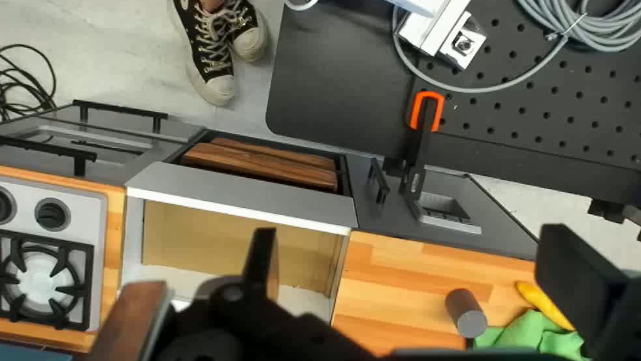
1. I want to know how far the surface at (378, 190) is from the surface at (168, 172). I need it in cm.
37.7 centimeters.
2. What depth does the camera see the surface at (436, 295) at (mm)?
734 millimeters.
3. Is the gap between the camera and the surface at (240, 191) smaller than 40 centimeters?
No.
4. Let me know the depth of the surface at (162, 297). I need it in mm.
110 millimeters.
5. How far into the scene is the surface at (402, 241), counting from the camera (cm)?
71.5 centimeters.
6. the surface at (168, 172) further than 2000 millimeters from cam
No.
